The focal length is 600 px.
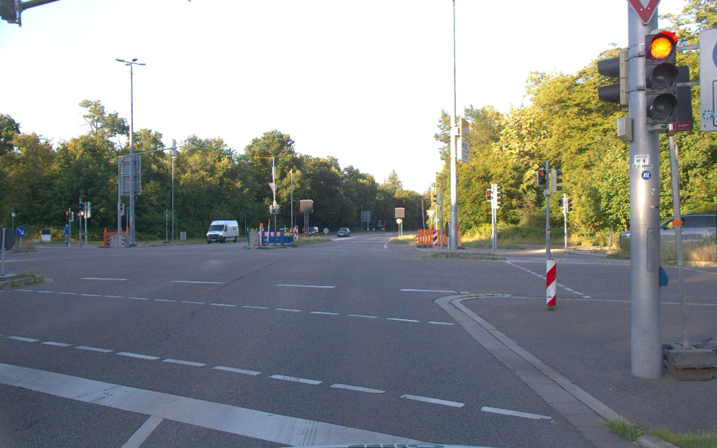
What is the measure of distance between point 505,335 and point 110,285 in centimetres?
1042

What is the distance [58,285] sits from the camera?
48.8ft

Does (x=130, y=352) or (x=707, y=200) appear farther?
(x=707, y=200)

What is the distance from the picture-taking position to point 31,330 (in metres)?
8.51

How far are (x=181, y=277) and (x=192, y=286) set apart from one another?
268 cm

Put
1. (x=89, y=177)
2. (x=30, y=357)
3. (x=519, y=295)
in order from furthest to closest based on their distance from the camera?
(x=89, y=177)
(x=519, y=295)
(x=30, y=357)

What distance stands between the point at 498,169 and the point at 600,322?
53.4 metres

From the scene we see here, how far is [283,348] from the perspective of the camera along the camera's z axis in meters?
7.30

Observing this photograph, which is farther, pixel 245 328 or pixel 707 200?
pixel 707 200

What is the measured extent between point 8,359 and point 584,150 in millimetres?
50740

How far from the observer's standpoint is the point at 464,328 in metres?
8.58

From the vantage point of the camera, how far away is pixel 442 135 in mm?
79434

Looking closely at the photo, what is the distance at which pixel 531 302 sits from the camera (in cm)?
1108

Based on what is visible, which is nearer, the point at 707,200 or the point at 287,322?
the point at 287,322

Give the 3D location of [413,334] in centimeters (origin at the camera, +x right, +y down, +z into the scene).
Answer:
(66, 146, 813)

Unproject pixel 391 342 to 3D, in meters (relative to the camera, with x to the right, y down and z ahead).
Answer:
(0.34, 1.47, 7.59)

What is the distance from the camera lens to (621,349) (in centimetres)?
707

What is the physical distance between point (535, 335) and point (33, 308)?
8.68 metres

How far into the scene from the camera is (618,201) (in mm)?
41880

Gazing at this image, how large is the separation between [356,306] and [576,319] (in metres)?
3.68

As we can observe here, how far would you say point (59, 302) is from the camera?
11.6 metres

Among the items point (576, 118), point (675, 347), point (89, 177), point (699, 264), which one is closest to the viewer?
point (675, 347)

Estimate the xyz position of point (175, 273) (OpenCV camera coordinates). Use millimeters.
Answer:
(-5540, 1486, 17667)
